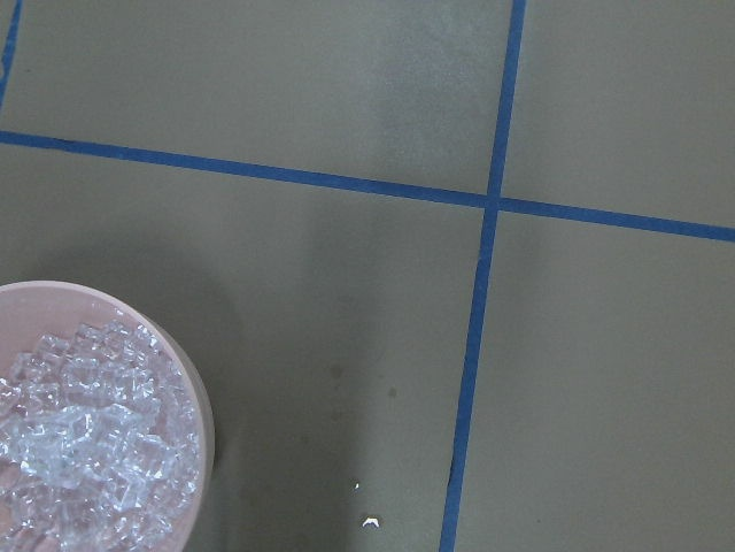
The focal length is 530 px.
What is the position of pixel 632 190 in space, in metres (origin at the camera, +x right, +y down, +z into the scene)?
(0.195, -0.062, 0.393)

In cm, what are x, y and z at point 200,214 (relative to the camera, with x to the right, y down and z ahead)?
(-12.9, -4.6, 40.6)

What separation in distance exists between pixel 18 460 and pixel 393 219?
0.302 m

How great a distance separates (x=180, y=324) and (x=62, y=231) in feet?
0.395

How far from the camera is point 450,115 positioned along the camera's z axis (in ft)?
1.335

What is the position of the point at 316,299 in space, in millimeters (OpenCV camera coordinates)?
(-39, 19, 394)

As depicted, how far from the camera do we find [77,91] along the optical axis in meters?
0.424

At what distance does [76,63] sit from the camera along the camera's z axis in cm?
42.7

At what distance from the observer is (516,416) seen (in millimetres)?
377

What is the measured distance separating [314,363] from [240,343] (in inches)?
2.23

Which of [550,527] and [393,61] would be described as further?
[393,61]

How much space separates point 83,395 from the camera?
1.166 ft

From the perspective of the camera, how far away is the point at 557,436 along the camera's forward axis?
374 mm

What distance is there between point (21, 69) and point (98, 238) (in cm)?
15.9

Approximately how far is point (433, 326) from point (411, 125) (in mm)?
153

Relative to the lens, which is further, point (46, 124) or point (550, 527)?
point (46, 124)

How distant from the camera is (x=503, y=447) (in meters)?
0.374

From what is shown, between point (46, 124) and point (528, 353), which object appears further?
point (46, 124)

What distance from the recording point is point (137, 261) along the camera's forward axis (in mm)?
404

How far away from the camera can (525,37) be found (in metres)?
0.412

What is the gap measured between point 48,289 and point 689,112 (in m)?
0.458
